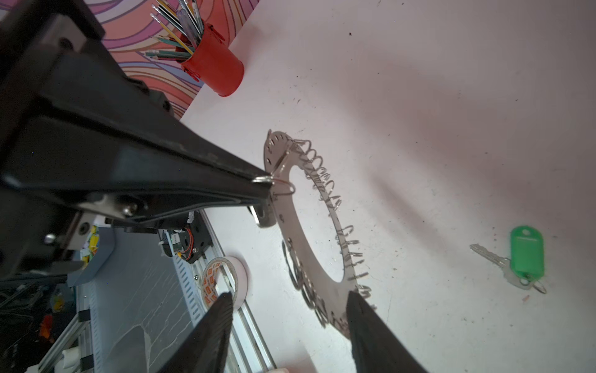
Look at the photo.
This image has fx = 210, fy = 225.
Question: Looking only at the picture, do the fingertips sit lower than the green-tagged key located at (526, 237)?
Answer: yes

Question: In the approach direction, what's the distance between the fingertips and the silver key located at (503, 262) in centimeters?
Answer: 10.2 centimeters

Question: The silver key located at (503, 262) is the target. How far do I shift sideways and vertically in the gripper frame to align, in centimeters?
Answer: 22.6 centimeters to the right, 7.6 centimeters down

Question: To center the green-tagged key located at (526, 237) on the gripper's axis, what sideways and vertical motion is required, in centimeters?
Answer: 24.3 centimeters to the right, 5.1 centimeters down

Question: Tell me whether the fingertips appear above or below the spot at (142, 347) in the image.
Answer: above

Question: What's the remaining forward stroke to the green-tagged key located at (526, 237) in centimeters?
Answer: 10.8 centimeters

